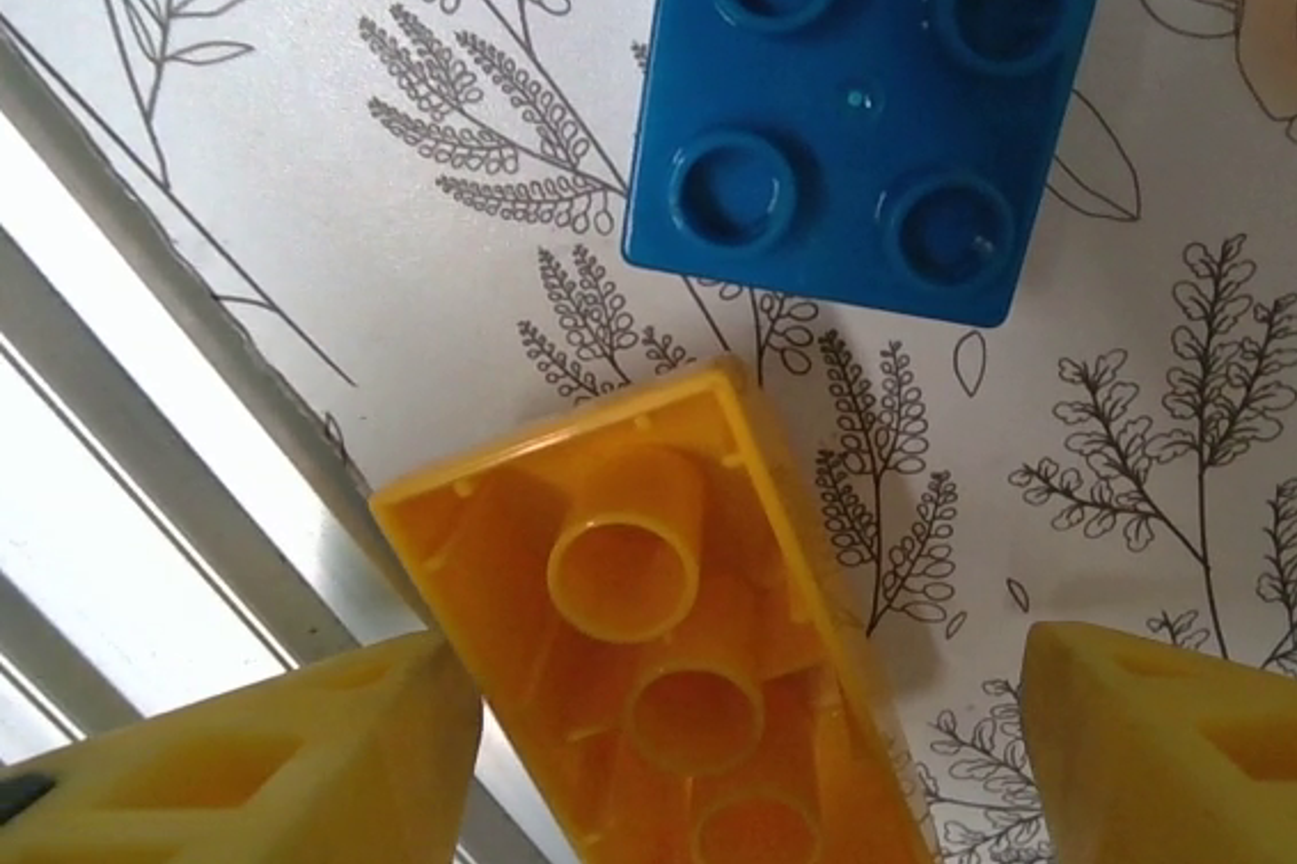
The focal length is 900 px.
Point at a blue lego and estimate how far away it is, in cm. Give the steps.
Location: (869, 76)
Edges: (652, 47), (1063, 120)
Size in pixels = sqrt((1063 - 652)^2 + (120 - 47)^2) = 417 px
Real size: about 3.2 cm
Distance = focal length * real size / size in pixels = 900 * 3.2 / 417 = 6.9 cm
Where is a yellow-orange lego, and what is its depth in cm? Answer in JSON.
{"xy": [665, 661], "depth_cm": 7.7}
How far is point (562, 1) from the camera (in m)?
0.082
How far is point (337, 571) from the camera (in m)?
0.101
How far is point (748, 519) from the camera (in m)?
0.087
